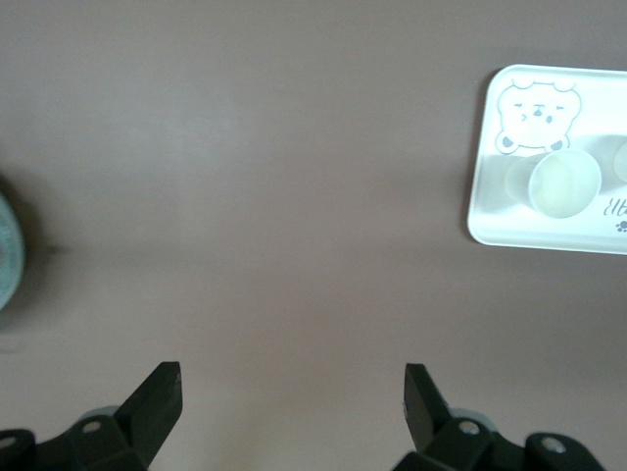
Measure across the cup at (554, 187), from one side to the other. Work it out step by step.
True size: about 7.3 cm
Edges: (547, 153), (561, 217)
Size in pixels = sqrt((561 - 547)^2 + (217 - 153)^2) = 66 px
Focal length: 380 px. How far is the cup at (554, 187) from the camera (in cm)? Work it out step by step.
Distance from the camera = focal length * true size / size in pixels = 380 * 7.3 / 66 = 42.0 cm
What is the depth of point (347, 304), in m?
0.532
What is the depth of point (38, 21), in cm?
46.3
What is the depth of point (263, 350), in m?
0.552
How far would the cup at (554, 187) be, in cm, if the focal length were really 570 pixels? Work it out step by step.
Distance from the camera = focal length * true size / size in pixels = 570 * 7.3 / 66 = 63.0 cm
